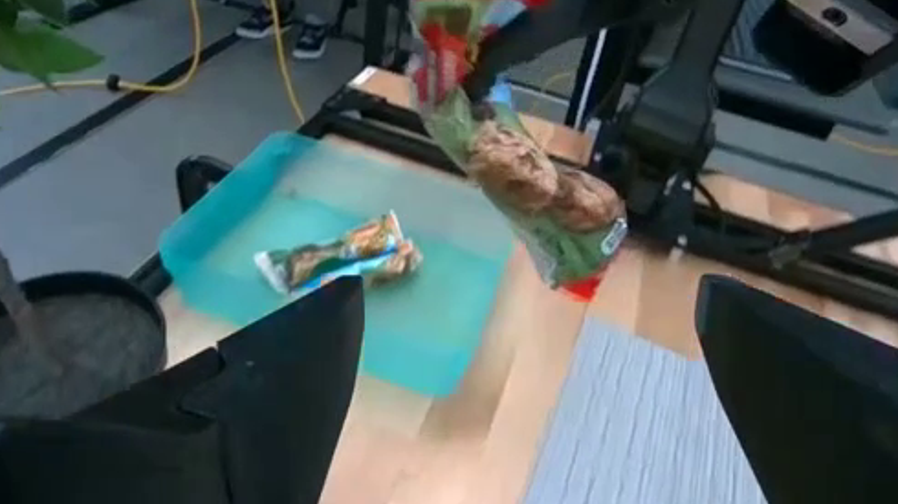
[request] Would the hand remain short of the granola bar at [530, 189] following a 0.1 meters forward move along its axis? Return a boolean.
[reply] False
